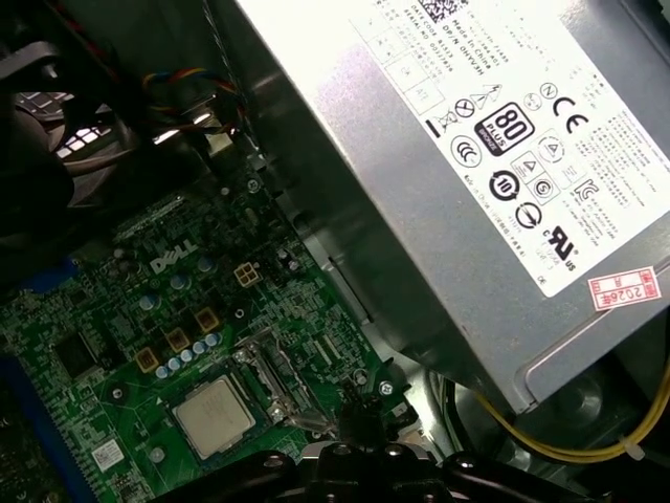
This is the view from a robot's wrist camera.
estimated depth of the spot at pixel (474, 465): 9.3 centimetres
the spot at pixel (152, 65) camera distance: 15.4 centimetres
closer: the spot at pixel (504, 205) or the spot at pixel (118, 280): The spot at pixel (504, 205)
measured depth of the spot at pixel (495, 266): 8.8 centimetres
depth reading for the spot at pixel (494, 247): 8.8 centimetres
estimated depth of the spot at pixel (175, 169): 20.0 centimetres
